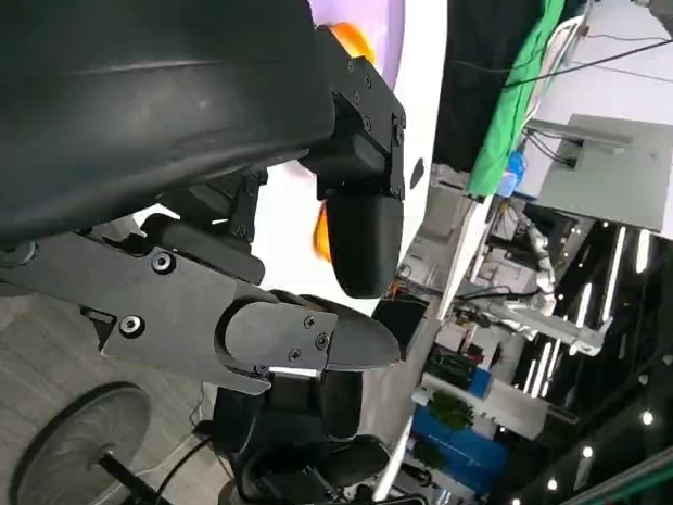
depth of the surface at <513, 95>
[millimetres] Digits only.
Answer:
750
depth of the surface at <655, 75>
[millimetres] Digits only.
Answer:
1273
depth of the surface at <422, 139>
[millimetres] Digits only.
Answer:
654
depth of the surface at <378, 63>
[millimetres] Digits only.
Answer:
413
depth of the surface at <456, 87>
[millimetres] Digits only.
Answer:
771
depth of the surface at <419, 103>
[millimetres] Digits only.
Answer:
583
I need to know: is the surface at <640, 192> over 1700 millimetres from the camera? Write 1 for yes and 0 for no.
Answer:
0
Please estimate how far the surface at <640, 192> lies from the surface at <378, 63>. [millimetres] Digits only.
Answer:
866
